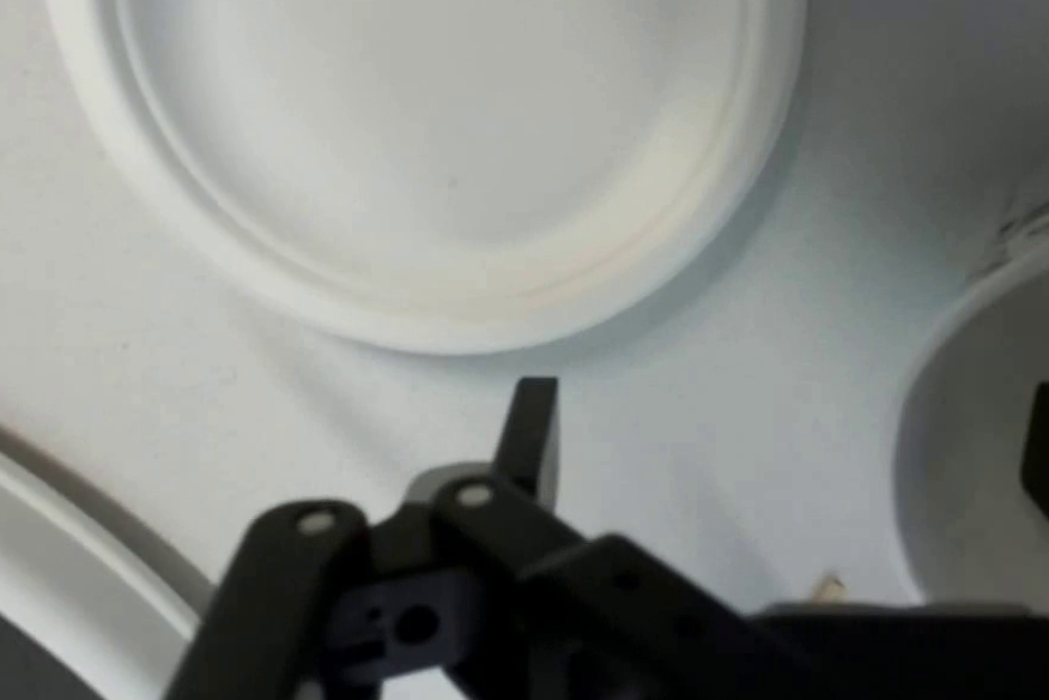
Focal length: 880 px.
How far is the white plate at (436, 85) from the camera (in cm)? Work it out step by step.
True size ≈ 14.8 cm
Edge pixels: (90, 119), (782, 119)
Apparent size = 782 - 90 = 692 px
Depth = focal length * true size / apparent size = 880 * 14.8 / 692 = 18.8 cm
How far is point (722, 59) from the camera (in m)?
0.197
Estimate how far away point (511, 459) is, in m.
0.127
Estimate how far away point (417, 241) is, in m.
0.206
